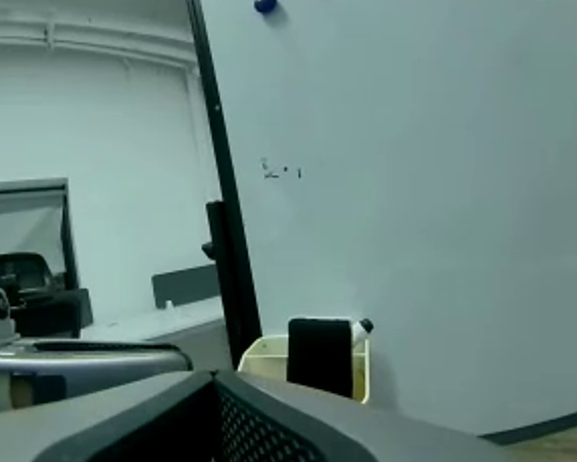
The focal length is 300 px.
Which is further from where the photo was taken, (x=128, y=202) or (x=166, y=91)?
(x=166, y=91)

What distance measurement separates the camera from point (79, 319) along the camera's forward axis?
105.9 cm

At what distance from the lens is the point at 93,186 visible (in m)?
1.761

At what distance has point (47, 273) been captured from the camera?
959 millimetres

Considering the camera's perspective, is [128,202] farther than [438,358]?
Yes

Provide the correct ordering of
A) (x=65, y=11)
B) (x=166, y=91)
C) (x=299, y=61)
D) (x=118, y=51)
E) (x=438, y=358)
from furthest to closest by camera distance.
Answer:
(x=166, y=91)
(x=118, y=51)
(x=65, y=11)
(x=299, y=61)
(x=438, y=358)

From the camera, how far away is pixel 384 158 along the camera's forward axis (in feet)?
1.020

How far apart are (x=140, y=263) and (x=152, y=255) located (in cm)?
10.6

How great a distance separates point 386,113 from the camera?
309 mm

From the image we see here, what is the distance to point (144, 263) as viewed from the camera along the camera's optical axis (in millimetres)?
1943

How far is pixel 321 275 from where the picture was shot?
12.88 inches

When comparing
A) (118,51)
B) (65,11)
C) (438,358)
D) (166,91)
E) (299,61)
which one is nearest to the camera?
(438,358)

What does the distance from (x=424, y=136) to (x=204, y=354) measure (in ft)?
7.095

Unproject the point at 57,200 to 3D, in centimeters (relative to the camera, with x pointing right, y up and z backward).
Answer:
(-154.4, 21.1, -167.6)

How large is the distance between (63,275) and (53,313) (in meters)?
0.930

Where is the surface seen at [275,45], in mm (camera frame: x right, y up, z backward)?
(-8, 222, -335)

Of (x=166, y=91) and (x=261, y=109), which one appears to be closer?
(x=261, y=109)

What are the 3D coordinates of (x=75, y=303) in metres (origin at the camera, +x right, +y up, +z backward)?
(-0.867, -0.310, -1.043)

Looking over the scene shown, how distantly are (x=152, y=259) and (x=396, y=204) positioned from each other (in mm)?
1995

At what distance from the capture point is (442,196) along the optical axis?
298mm

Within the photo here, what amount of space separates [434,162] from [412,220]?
0.204 feet

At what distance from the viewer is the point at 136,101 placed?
200.9 cm

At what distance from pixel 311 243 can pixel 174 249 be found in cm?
197.6
